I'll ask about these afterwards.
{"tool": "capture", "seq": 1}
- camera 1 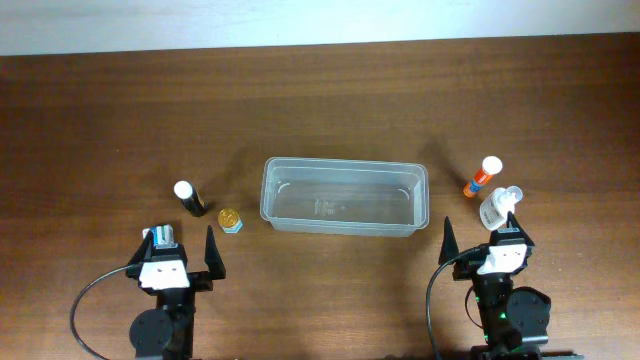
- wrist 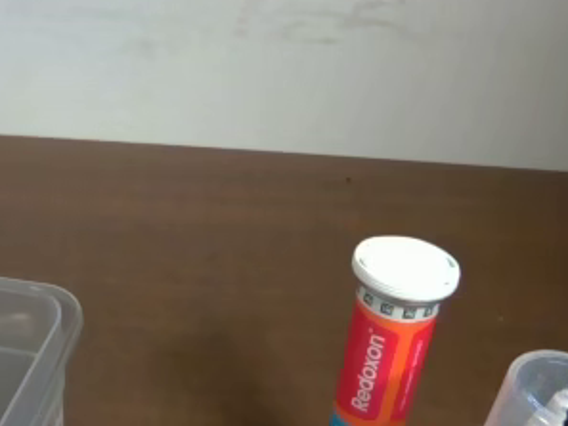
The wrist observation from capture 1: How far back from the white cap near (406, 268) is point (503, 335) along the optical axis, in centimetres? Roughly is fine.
About 20 cm
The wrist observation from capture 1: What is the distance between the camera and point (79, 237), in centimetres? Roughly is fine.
About 45 cm
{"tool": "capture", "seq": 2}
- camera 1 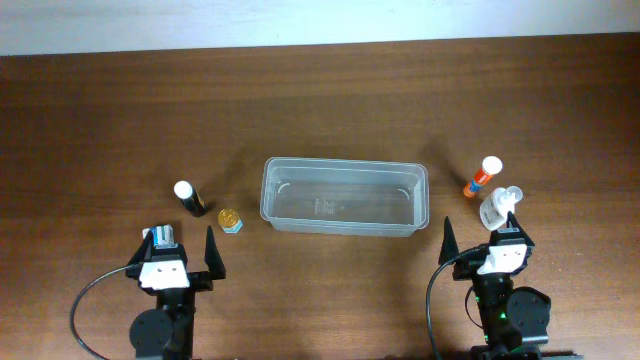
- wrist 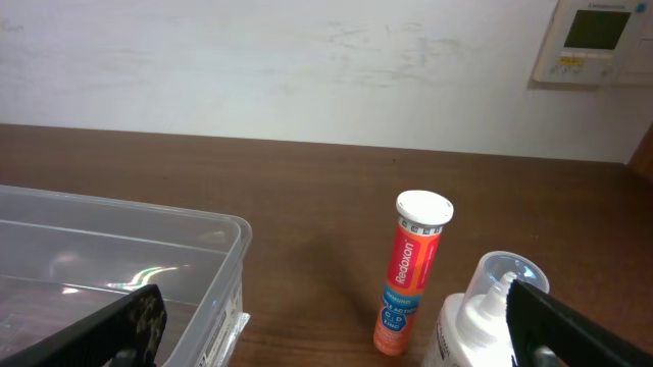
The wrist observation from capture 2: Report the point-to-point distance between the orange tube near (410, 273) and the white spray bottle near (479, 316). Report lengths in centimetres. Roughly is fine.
About 6 cm
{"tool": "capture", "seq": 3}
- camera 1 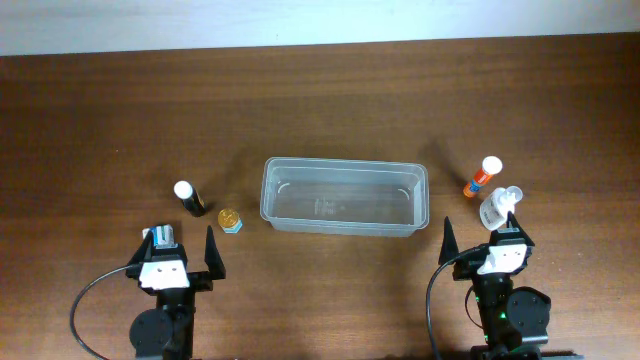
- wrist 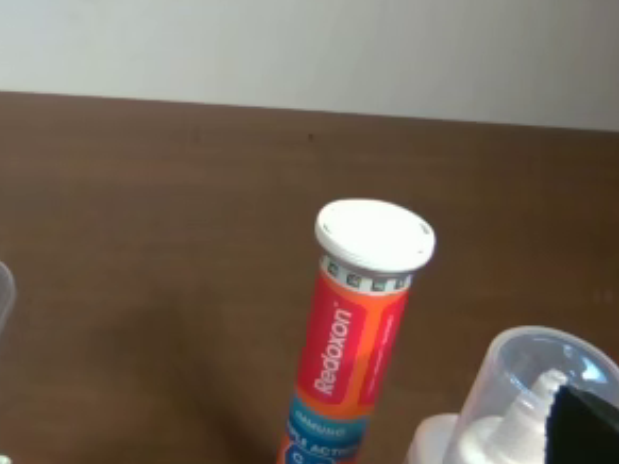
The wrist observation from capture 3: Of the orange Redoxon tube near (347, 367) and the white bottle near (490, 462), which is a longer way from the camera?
The orange Redoxon tube
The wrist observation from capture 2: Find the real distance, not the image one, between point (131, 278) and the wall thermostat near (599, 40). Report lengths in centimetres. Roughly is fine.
About 70 cm
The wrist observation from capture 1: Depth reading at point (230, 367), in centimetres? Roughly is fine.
About 35 cm
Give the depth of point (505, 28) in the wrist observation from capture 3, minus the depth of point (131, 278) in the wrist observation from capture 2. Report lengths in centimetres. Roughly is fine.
33 cm
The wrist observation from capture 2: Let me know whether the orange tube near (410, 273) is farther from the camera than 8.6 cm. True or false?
True
